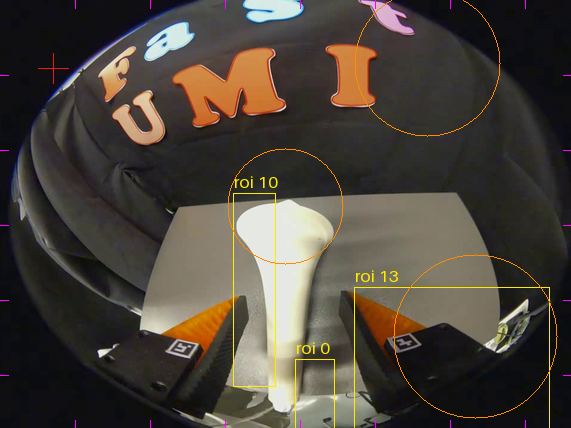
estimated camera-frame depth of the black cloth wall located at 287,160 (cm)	81.0
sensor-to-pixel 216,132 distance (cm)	69.9
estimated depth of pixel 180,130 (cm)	67.5
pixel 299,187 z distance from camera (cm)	93.4
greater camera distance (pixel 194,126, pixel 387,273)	pixel 194,126
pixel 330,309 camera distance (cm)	18.0
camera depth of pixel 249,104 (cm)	59.5
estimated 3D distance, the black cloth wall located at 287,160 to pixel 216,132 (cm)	33.9
